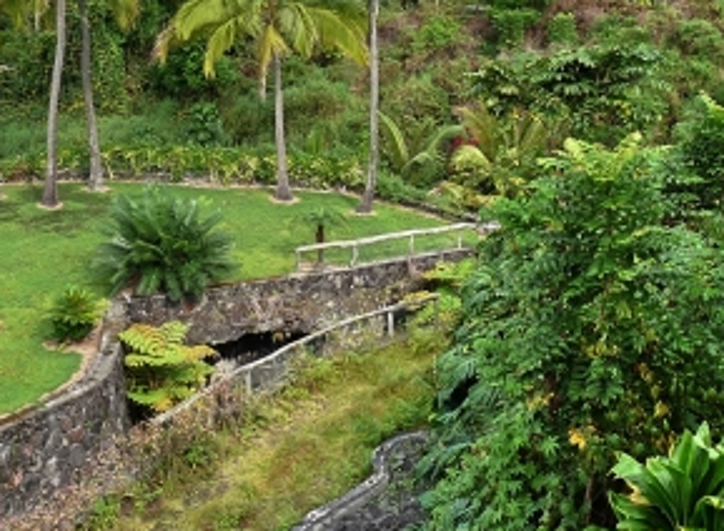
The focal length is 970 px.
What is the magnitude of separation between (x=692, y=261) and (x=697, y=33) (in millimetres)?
22343

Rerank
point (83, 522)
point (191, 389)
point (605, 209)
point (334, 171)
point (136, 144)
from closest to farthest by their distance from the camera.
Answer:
point (605, 209)
point (83, 522)
point (191, 389)
point (334, 171)
point (136, 144)

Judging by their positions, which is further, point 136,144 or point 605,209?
point 136,144

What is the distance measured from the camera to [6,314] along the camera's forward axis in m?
13.3

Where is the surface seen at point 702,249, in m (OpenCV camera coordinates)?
(2.37, -0.11, 6.62)

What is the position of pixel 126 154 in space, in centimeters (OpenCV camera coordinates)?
(-463, -225, 1968)

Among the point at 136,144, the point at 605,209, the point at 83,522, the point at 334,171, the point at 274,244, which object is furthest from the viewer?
the point at 136,144

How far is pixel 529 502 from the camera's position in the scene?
6.94 metres

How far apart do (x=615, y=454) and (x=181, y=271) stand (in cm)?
847

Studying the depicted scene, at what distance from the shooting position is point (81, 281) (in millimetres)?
14230

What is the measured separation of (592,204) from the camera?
21.1 feet

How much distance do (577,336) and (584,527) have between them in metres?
1.28

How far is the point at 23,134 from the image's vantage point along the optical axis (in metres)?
24.3

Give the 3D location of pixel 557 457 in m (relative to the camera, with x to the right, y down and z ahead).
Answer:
(1.37, 1.32, 6.90)

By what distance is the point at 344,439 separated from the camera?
12.3 metres

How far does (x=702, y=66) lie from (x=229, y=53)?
42.3 feet

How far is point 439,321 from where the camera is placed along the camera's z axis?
14.4m

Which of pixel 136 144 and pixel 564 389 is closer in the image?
pixel 564 389

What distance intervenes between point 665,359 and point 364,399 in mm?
7207

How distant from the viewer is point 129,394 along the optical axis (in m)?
12.8

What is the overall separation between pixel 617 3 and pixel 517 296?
23.9 metres

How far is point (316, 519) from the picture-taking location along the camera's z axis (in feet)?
34.3

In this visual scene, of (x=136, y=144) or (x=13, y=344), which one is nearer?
(x=13, y=344)
